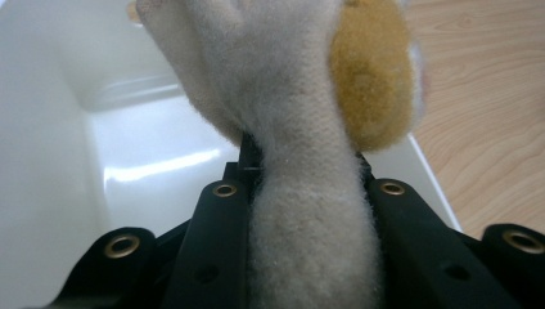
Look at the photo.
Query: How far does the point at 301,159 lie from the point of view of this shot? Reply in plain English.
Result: The distance from the camera to the point at 301,159 comes out to 0.074 metres.
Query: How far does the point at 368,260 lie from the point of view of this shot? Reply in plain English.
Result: The distance from the camera to the point at 368,260 comes out to 0.065 metres.
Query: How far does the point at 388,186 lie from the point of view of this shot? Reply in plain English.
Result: The distance from the camera to the point at 388,186 comes out to 0.082 metres.
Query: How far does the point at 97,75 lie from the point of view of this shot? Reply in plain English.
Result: The distance from the camera to the point at 97,75 comes out to 0.233 metres.
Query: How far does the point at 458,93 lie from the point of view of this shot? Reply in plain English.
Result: The distance from the camera to the point at 458,93 comes out to 0.327 metres.
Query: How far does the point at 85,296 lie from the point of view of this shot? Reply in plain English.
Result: The distance from the camera to the point at 85,296 comes out to 0.049 metres.
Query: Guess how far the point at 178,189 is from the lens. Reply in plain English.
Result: The camera is separated from the point at 178,189 by 0.222 metres.
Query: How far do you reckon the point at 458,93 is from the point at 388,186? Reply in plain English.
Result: The distance separating the point at 458,93 and the point at 388,186 is roughly 0.318 metres.
